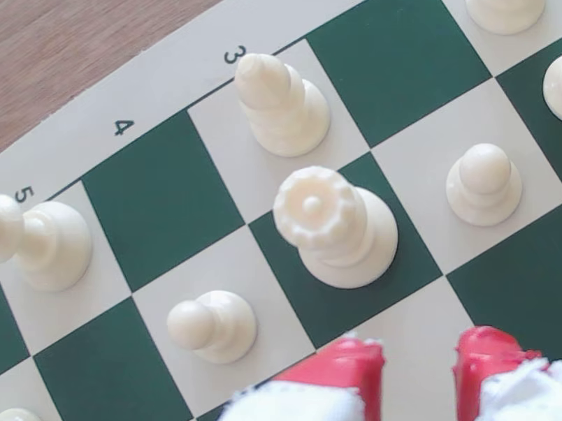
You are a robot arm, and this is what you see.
pixel 28,98/pixel 477,201 farther from lens: pixel 28,98
pixel 191,48 z distance from camera: 0.237 m
pixel 78,237 camera distance: 0.229 m
pixel 78,237 to pixel 28,98 dist: 0.050 m
camera range to pixel 326,272: 0.210 m
pixel 372,65 camera range: 0.225 m
depth at pixel 8,221: 0.199 m
Distance (pixel 326,272, pixel 372,65): 0.057 m
